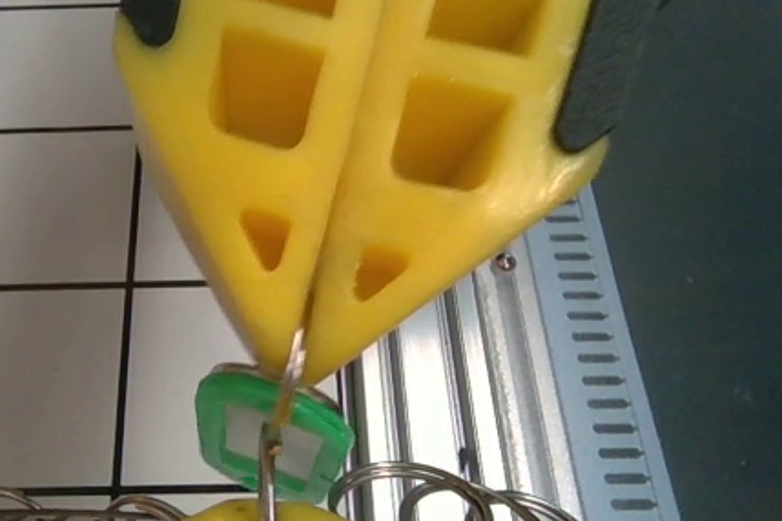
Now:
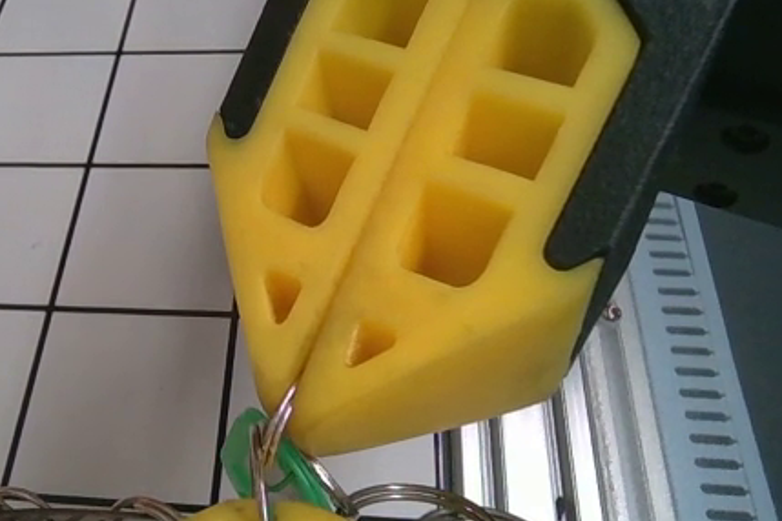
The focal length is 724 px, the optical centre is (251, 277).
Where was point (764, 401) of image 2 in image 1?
[650, 340]
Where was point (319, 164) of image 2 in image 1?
moved
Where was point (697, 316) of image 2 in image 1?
[587, 261]
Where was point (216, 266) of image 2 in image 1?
[107, 235]
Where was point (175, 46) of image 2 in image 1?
[54, 0]
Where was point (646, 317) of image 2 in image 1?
[539, 265]
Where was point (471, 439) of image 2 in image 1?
[375, 398]
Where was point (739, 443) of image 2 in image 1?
[627, 383]
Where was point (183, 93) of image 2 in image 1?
[64, 51]
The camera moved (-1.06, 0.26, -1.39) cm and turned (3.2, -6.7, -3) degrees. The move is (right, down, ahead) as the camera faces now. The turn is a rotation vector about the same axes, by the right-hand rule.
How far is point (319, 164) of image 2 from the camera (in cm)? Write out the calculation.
In image 1: it moved, so can't triangulate
Depth by eye ≈ 9.2 cm
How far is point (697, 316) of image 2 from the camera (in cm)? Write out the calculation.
In image 1: (587, 261)
Lens distortion: small
Without the rotation = (587, 261) rotated by (-3.2, 6.7, 3) degrees = (696, 323)
Parallax in y = 323 - 316 = 7 px, too small to triangulate
Depth by eye ≈ 34.9 cm
